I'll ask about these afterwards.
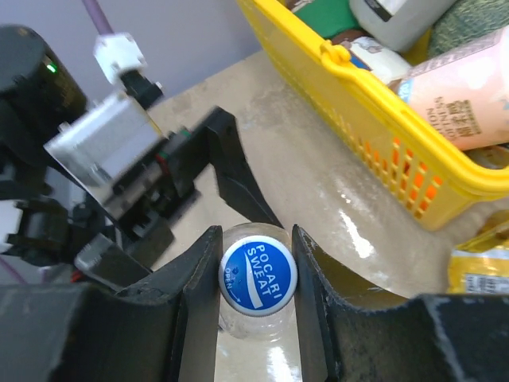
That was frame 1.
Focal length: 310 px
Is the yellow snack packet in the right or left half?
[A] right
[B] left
A
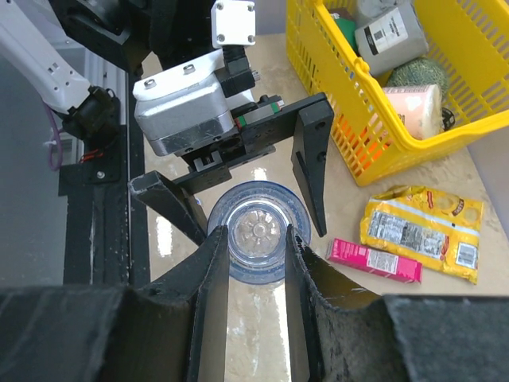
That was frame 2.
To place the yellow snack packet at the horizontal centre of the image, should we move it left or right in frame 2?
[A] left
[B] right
A
